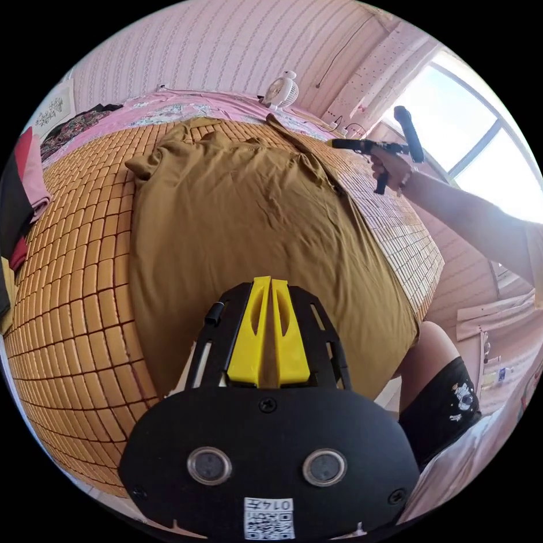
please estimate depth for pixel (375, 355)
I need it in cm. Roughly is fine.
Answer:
20 centimeters.
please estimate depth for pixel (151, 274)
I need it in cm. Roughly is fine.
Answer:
15 centimeters.
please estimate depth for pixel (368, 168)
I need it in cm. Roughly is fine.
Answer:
72 centimeters.
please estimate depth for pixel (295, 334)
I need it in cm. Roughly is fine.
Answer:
8 centimeters.
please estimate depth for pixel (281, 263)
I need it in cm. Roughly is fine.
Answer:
22 centimeters.
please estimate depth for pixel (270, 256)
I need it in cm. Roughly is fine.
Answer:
21 centimeters.
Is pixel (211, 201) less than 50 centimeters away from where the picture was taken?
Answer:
Yes.
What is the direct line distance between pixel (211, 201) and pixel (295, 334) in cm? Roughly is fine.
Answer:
23 centimeters.
